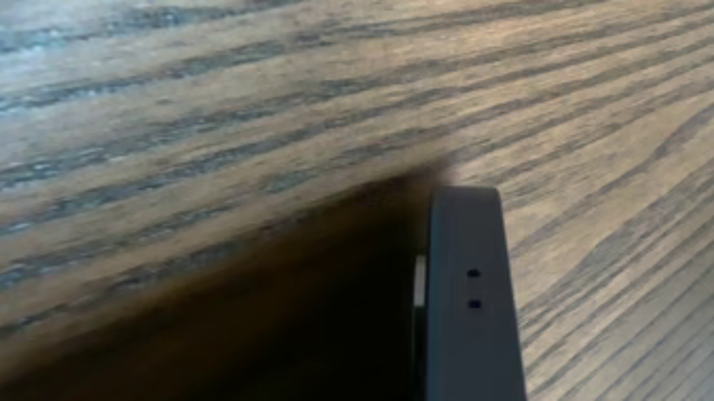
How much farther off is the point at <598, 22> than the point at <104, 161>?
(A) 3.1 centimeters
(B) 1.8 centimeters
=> A
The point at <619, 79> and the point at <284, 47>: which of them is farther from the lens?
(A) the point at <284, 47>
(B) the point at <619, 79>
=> B
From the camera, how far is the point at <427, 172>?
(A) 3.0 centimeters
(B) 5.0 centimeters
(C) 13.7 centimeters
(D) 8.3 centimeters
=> D
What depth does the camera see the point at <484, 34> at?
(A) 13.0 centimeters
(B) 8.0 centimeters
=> B
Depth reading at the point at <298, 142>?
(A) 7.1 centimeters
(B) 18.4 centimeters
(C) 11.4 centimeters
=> A
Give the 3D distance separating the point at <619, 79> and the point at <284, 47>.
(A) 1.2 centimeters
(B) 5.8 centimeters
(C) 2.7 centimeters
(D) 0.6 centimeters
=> B
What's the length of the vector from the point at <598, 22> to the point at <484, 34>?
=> 2.3 centimeters
